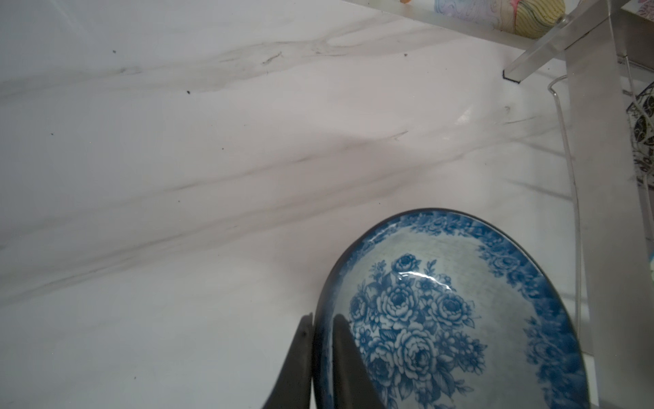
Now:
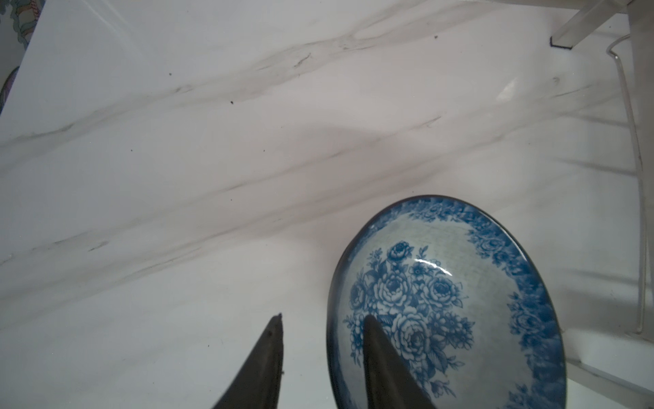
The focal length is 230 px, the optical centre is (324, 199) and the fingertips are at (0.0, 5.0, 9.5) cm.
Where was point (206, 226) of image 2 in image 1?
[144, 231]
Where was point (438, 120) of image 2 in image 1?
[405, 134]
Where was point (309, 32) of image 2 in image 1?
[280, 31]
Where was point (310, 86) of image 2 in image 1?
[279, 86]
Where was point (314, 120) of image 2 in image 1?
[281, 122]
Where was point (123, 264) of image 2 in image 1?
[27, 275]
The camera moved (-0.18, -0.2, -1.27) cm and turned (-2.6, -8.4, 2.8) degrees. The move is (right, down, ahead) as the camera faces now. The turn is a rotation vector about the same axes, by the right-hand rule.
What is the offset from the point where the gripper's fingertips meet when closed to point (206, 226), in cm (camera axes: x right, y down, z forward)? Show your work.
Match in image 1: (144, 231)
Lens distortion: small
Without the rotation = (144, 231) rotated by (2.6, 8.4, -2.8) degrees = (195, 225)
Parallax in x = 195 − 206 = -11 px
Pixels from centre = 195 − 324 = -129 px
Depth = (focal length × move right − pixels from centre × move ahead) / parallax = (230 × (-0.18) − (-129) × (-1.27)) / (-11) = (-41.4 − 163.83) / (-11) = -205.23 / (-11) = 18.7 cm
Right of the camera = (x − centre x) × depth / focal length = (206 − 324) × 18.7 / 230 = -9.6 cm
Down from the camera = (y − centre y) × depth / focal length = (226 − 199) × 18.7 / 230 = 2.2 cm
Offset = (right, down, depth) − fingertips = (-9.6, 2.2, 18.7) − (0.0, 5.0, 9.5) = (-9.6, -2.8, 9.2) cm
Between the fingers? no
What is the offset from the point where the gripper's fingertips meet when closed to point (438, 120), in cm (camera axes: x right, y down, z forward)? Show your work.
Match in image 1: (405, 134)
Lens distortion: small
Without the rotation = (405, 134) rotated by (2.6, 8.4, -2.8) degrees = (443, 113)
Parallax in y = 113 − 120 = -7 px, too small to triangulate
Estimated depth ≈ 20.1 cm
Right of the camera ≈ 10.0 cm
Down from the camera ≈ -6.5 cm
Offset = (right, down, depth) − fingertips = (10.0, -6.5, 20.1) − (0.0, 5.0, 9.5) = (10.0, -11.5, 10.6) cm
Between the fingers? no
